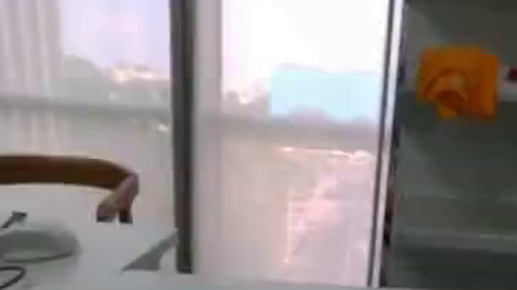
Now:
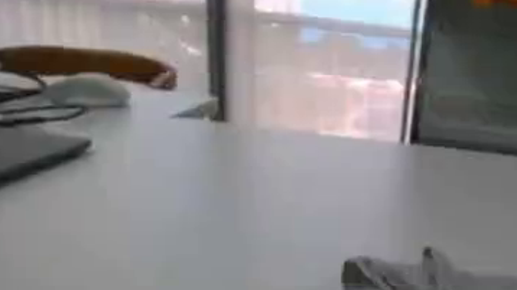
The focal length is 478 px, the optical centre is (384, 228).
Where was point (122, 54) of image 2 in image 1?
[84, 160]
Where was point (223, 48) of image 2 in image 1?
[190, 149]
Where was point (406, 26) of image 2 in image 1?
[374, 125]
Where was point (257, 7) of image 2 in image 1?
[224, 109]
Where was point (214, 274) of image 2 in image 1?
out of view
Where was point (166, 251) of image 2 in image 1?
out of view
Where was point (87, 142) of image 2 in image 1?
out of view
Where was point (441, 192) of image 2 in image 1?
out of view
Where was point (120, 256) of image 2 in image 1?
out of view
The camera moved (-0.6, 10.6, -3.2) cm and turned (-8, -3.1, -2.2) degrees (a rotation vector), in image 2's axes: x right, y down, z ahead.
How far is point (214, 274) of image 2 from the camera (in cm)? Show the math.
Same point in image 1: out of view, so can't triangulate
Depth ≈ 27.5 cm
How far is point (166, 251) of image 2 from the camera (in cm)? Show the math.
Same point in image 1: out of view, so can't triangulate
Depth ≈ 29.4 cm
